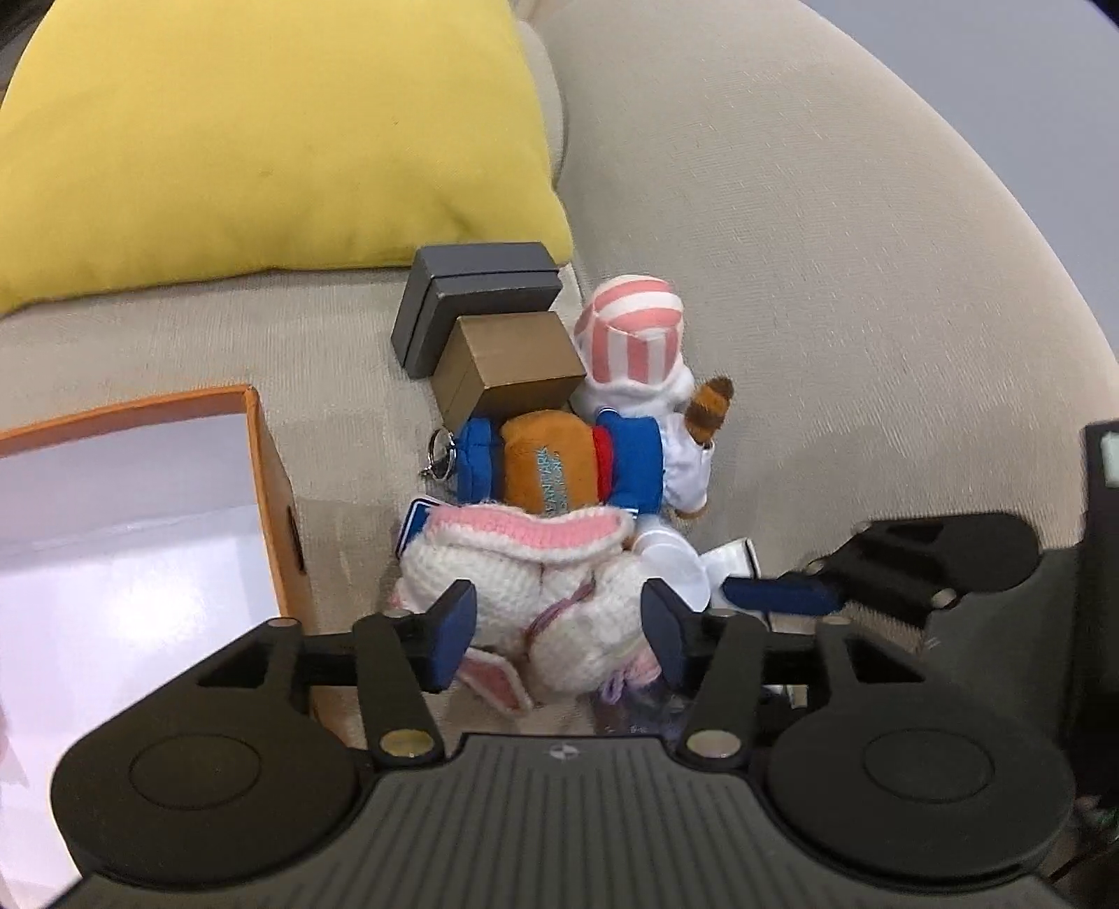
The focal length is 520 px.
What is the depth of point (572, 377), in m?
0.248
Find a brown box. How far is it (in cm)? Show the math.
Position in the image: (511, 363)
Edge pixels: (430, 379), (576, 353)
Size in pixels = sqrt((576 - 430)^2 + (379 - 353)^2) = 148 px
Real size ≈ 7.3 cm
Depth = focal length * real size / size in pixels = 520 * 7.3 / 148 = 25.6 cm
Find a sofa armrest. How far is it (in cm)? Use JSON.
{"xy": [840, 279], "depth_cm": 27.6}
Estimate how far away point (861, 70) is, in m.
0.244
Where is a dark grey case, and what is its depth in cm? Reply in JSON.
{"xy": [475, 293], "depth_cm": 23.0}
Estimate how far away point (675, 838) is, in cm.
4.3
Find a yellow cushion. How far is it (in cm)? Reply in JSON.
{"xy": [264, 139], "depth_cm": 18.3}
